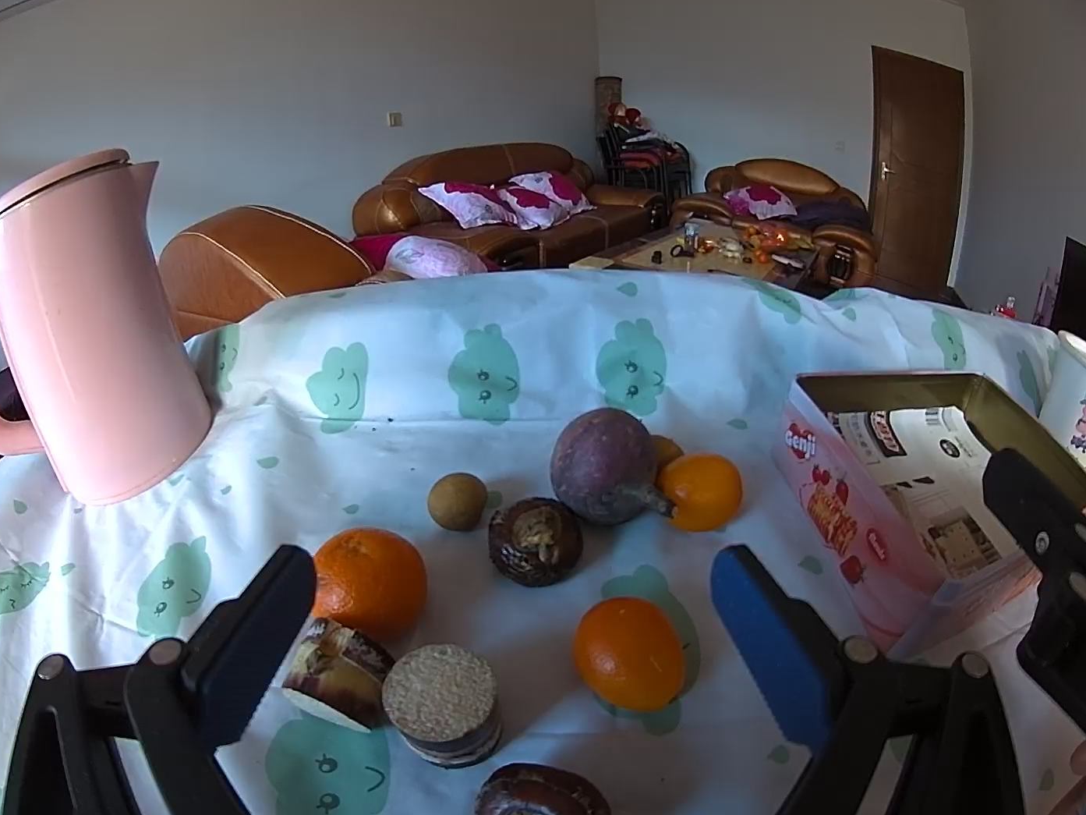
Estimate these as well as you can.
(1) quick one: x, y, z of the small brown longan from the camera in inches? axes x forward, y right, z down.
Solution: (8.1, -0.9, 1.5)
